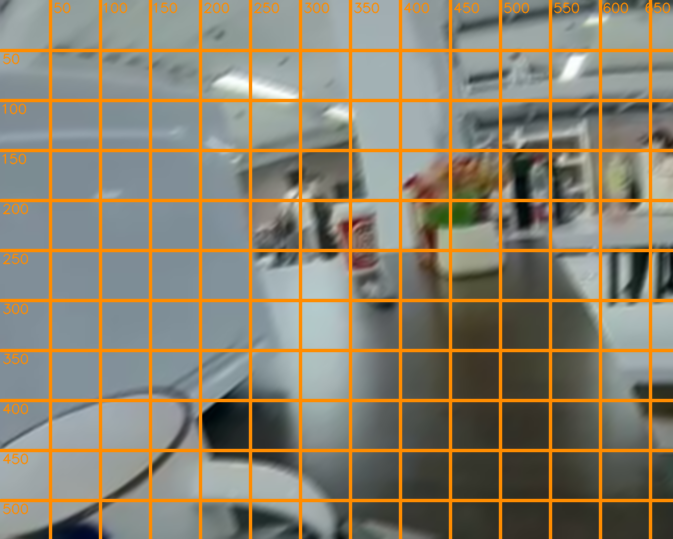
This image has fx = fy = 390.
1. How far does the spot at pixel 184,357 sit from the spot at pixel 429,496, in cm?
17.9 centimeters.
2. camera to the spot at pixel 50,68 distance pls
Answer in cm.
229.2 centimeters.
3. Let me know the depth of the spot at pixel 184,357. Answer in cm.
24.9 centimeters.
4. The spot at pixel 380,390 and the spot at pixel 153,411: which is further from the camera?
The spot at pixel 380,390.
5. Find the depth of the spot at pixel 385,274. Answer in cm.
71.4 centimeters.
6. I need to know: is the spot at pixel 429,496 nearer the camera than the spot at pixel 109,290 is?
Yes.
